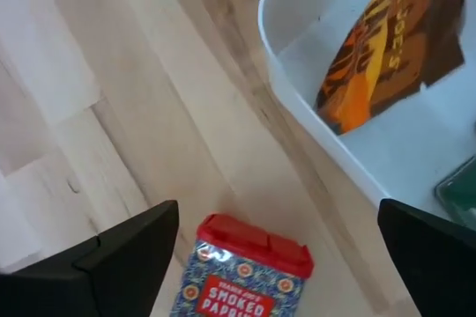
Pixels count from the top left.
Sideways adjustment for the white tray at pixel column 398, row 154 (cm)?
8.6 cm right.

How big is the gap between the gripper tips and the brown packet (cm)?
6.8 cm.

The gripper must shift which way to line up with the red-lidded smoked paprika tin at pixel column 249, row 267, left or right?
Left.

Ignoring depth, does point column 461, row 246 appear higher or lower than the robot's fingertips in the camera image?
Lower.

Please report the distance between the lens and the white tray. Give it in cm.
19.0 cm.

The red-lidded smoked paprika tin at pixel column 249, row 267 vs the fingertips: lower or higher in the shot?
Lower.

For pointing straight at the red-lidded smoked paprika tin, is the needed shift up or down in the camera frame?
Down.

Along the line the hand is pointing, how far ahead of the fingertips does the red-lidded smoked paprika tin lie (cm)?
2.3 cm.

